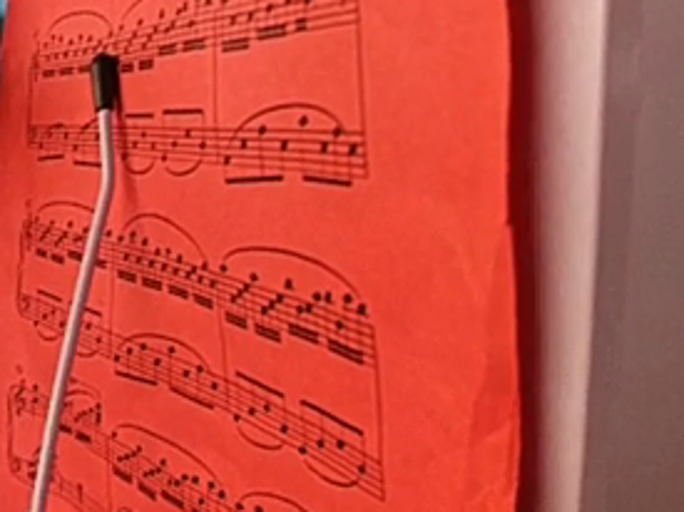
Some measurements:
> How far back is the surface at (50,374) relative to the surface at (269,108), as seen by the camera?
1: 6.1 centimeters
2: 4.3 centimeters
3: 8.7 centimeters
3: 8.7 centimeters
> Find the depth of the surface at (476,197).
1: 9.8 centimeters
2: 1.4 centimeters
3: 5.2 centimeters
4: 2.7 centimeters
1: 9.8 centimeters
> From where this photo was taken, how far away is the surface at (548,485)?
1: 16.7 centimeters
2: 9.6 centimeters
3: 29.1 centimeters
4: 5.5 centimeters
2: 9.6 centimeters
> What's the distance from my viewpoint to the surface at (100,341)?
1: 9.3 centimeters
2: 13.5 centimeters
3: 19.6 centimeters
4: 28.6 centimeters
3: 19.6 centimeters
> Can you estimate how far the surface at (476,197) is from the surface at (518,262)?
0.9 centimeters
> How far off is the surface at (518,262) from whoever took this picture?
1: 9.5 centimeters
2: 17.3 centimeters
1: 9.5 centimeters
